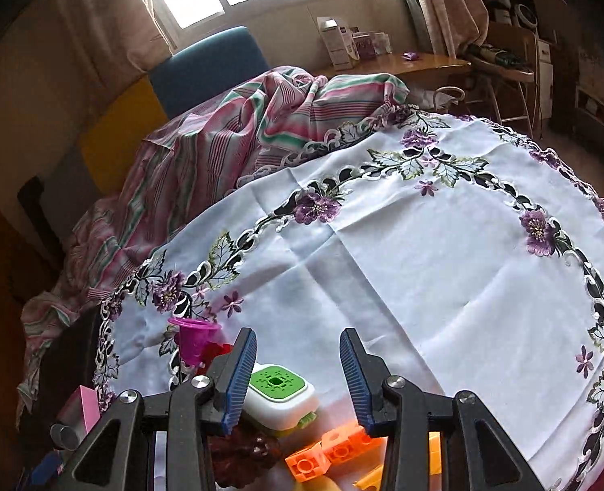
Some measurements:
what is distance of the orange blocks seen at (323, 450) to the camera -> 12 cm.
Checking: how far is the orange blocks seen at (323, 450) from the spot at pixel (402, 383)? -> Roughly 9 cm in a straight line.
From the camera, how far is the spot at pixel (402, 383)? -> I'd estimate 7 cm.
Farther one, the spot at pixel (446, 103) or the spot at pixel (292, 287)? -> My answer is the spot at pixel (446, 103).
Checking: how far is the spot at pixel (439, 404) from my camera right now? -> That's 6 cm.
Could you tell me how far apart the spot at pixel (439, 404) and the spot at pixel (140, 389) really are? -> Roughly 31 cm.
